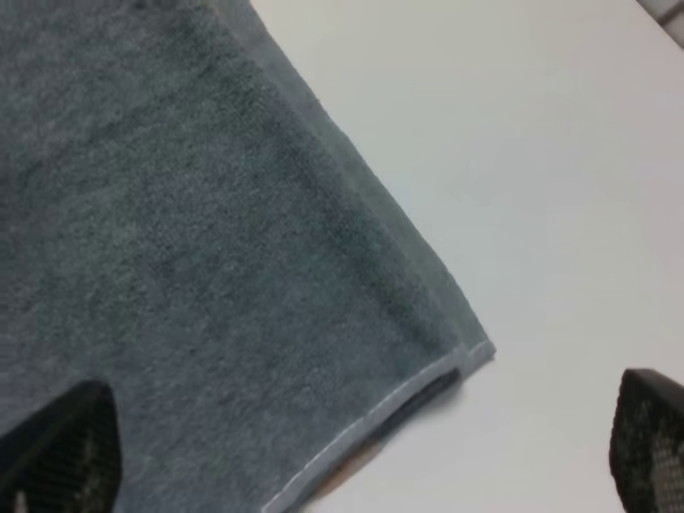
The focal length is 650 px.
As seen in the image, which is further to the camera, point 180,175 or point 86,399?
point 180,175

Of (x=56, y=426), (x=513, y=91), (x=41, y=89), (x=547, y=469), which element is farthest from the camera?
(x=513, y=91)

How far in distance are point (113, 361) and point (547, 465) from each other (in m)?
0.177

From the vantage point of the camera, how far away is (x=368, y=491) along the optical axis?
0.807 feet

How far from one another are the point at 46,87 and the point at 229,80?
6.5cm

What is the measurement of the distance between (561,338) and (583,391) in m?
0.024

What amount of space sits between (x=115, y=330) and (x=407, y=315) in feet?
0.360

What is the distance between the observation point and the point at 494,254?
0.285m

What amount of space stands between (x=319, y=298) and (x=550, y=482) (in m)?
0.124

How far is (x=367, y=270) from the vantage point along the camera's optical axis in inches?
10.18

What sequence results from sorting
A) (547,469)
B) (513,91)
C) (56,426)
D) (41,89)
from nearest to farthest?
(56,426) → (41,89) → (547,469) → (513,91)

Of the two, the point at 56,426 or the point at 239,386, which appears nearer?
the point at 56,426

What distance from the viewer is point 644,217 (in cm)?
31.7

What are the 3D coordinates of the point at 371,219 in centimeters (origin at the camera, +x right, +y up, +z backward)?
(1.1, 1.5, -26.5)

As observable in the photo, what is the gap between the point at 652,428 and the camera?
0.097m

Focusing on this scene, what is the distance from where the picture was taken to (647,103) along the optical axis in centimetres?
33.3

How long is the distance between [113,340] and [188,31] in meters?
0.121

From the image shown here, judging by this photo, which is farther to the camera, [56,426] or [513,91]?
[513,91]

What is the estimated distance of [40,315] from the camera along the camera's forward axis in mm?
219

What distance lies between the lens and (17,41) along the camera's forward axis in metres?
0.233

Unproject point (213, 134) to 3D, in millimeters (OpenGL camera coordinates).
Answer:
(-50, 47, -249)

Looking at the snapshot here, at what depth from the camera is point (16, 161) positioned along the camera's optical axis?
22.5 cm

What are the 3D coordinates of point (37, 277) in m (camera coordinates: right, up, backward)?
(-0.103, -0.007, -0.221)
